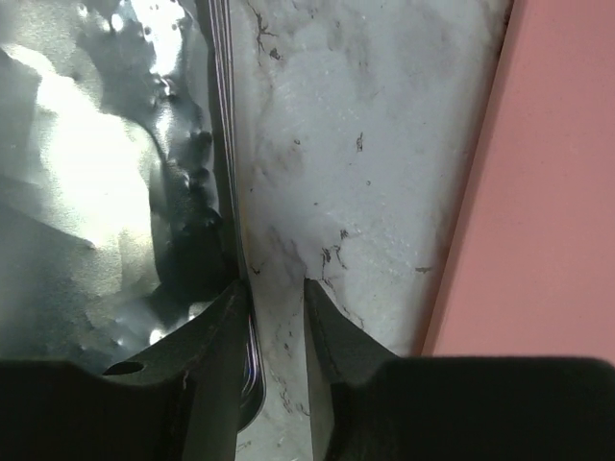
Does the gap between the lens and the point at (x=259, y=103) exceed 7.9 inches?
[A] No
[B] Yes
A
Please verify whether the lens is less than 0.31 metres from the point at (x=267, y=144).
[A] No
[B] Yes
B
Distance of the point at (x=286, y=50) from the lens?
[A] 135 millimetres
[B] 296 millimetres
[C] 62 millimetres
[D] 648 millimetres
A
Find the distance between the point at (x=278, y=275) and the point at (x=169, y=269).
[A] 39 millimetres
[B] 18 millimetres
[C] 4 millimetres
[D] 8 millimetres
A
